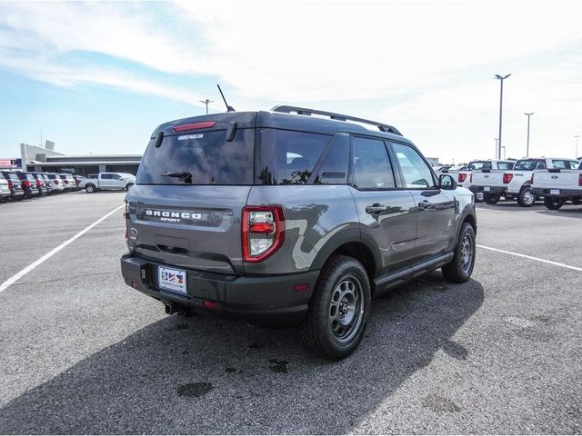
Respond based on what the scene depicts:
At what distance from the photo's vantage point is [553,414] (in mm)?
2443

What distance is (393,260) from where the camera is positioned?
380 cm

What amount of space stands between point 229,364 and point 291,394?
63cm

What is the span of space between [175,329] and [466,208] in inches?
153

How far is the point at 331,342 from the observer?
3.04 m

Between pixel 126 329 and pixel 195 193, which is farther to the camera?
pixel 126 329

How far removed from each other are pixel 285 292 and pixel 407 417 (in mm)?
1068

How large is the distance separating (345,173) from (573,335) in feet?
8.38

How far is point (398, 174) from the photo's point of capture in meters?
4.08

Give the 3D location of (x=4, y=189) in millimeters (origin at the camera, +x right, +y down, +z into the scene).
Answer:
(-14404, -1438, 20047)

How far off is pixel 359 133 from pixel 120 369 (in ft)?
9.10

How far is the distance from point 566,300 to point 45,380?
523cm

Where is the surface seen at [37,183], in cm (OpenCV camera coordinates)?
(-1606, -216, 2533)

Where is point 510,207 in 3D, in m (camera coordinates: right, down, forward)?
(9.40, -0.45, 17.09)

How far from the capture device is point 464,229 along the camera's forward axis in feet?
17.2

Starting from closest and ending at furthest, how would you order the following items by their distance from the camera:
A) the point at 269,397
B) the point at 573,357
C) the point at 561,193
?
1. the point at 269,397
2. the point at 573,357
3. the point at 561,193

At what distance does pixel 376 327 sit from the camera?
3801 millimetres

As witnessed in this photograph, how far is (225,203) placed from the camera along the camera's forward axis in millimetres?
2732

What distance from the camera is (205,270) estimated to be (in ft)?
9.43

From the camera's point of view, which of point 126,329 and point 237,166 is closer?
point 237,166

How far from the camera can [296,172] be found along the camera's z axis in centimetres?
295

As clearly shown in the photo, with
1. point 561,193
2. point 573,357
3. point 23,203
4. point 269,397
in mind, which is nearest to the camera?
point 269,397

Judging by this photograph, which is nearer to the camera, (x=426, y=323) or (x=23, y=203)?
(x=426, y=323)
